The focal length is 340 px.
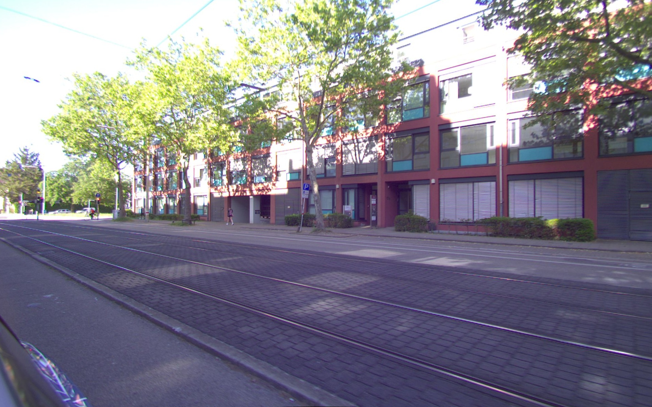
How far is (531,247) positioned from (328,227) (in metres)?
10.3

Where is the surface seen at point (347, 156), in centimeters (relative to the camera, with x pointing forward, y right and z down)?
(2516, 197, -329)

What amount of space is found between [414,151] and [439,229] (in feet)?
30.2

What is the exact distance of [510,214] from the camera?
58.7 feet

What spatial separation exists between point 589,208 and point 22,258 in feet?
72.1

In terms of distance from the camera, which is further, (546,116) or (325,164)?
(325,164)

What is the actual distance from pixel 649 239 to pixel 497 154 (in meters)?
9.61

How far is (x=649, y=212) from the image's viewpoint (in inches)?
563

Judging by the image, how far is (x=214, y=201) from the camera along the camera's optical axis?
123 ft

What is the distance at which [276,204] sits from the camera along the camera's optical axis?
99.7ft

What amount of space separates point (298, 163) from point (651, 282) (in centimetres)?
2423

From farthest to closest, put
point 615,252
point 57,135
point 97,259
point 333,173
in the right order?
point 57,135, point 333,173, point 615,252, point 97,259

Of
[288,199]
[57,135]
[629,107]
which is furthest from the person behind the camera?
[57,135]

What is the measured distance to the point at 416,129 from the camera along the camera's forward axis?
2141 cm

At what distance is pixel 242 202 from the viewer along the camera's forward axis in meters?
37.2

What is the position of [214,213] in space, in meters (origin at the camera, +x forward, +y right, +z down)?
(37.46, -11.83, 1.23)

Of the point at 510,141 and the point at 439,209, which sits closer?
the point at 510,141

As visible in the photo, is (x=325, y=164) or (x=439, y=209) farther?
(x=325, y=164)

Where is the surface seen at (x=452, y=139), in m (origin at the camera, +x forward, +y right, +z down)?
(24.39, 9.49, -4.42)

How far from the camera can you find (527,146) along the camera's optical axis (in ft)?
57.5

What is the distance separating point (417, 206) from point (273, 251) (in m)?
13.2

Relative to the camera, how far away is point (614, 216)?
15.1 meters

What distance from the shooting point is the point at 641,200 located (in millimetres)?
14461
